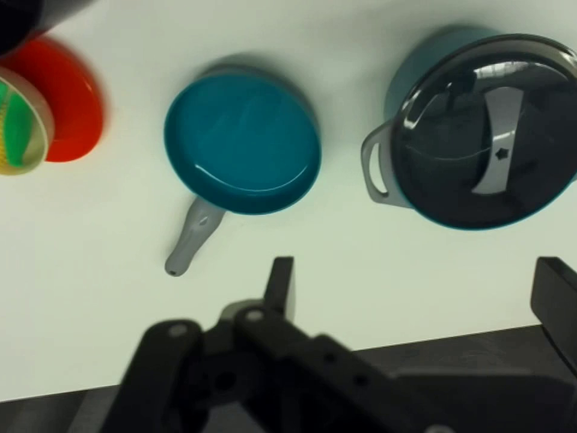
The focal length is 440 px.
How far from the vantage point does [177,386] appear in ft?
0.303

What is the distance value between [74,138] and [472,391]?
345 mm

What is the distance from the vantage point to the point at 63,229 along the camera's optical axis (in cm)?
41.8

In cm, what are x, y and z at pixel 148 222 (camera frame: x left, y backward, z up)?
(12.4, -40.5, -0.5)

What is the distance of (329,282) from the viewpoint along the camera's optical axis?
43.1cm

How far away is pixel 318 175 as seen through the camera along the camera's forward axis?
0.362 metres

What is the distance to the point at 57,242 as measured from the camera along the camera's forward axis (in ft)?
1.401

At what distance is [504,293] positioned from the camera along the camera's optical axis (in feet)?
1.387

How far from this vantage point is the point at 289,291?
0.437ft

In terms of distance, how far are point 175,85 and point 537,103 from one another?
0.790 ft

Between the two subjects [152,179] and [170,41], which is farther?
[152,179]

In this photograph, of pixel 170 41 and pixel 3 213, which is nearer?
pixel 170 41

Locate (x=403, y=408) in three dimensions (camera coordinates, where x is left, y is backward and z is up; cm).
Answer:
(-2.0, -7.4, -3.3)

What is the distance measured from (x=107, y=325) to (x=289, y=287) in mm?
416

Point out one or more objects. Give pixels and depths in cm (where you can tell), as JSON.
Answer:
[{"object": "teal pan", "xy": [242, 141], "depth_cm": 34.9}, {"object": "lid", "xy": [443, 138], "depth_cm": 23.1}, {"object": "red plate", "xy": [79, 103], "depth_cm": 33.7}, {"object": "blue pot", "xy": [410, 72]}]

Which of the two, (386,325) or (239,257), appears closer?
(239,257)

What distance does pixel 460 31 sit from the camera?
28.2cm

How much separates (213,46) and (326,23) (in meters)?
0.079
